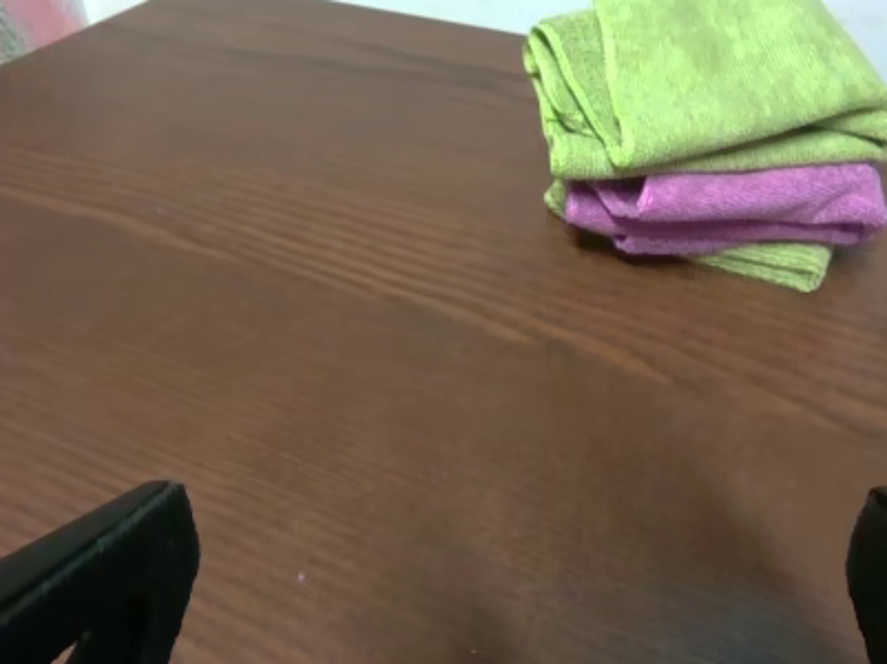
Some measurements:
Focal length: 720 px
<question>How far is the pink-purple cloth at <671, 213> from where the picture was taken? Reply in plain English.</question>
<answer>The distance from the camera to the pink-purple cloth at <671, 213> is 12.8 inches.</answer>
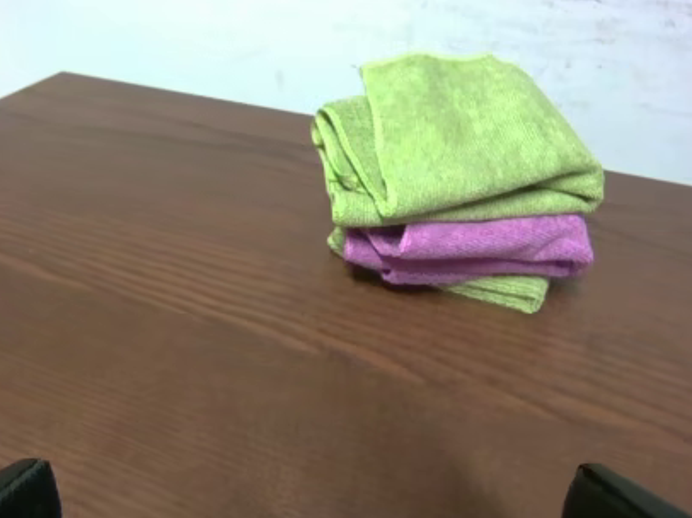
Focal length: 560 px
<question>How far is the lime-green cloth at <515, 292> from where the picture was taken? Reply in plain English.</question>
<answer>The distance from the camera to the lime-green cloth at <515, 292> is 14.2 inches.</answer>
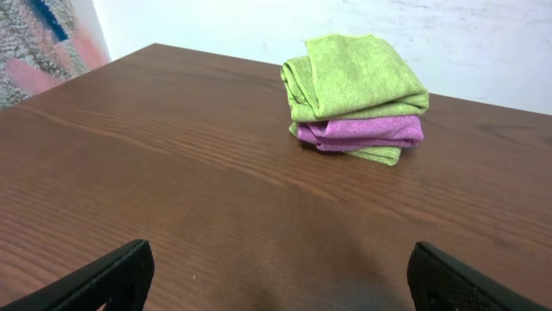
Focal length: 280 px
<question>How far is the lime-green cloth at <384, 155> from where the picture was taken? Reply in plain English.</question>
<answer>The distance from the camera to the lime-green cloth at <384, 155> is 14.2 inches.</answer>
